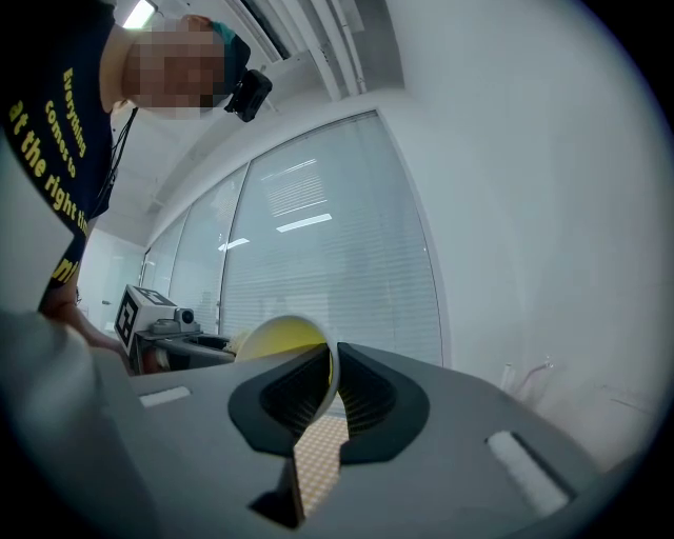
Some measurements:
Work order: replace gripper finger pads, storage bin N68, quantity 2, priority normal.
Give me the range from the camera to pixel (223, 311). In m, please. Roughly 0.781 m.
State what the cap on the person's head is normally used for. Covering or shading the head
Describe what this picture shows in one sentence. A fisheye view from a gripper shows its dark jaws at a round, pale-rimmed object with a yellow interior, while a person in a dark printed T-shirt stands at the left of a white room with large glass panels.
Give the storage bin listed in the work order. N68
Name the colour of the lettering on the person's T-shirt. Yellow
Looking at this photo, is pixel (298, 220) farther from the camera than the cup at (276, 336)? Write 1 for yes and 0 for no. 1
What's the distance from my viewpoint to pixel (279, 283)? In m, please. Roughly 0.691 m.
